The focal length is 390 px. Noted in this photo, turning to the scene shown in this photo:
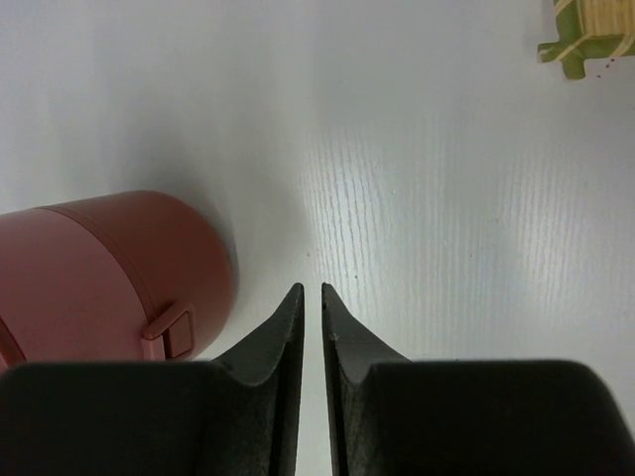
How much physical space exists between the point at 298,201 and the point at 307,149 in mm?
37

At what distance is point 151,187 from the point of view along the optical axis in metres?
0.318

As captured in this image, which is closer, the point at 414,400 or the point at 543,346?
the point at 414,400

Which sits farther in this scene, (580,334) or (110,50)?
(110,50)

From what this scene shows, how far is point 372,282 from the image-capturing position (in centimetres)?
26.6

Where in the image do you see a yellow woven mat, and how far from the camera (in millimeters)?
(585, 30), 170 millimeters

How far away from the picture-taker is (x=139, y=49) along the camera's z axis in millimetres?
287

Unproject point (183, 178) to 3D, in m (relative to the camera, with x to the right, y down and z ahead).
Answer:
(-0.104, -0.048, 0.303)

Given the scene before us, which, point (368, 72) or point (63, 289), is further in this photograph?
point (368, 72)

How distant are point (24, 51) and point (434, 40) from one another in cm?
34.3

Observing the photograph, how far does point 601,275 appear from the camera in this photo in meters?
0.213

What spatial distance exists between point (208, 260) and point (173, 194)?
7.4 cm

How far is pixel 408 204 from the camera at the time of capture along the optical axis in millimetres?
243

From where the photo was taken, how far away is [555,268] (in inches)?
8.69

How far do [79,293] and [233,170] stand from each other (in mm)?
135

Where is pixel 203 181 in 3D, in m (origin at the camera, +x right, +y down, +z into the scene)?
(-0.086, -0.044, 0.297)

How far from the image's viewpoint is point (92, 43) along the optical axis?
0.302 meters

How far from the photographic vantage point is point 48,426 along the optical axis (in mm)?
31
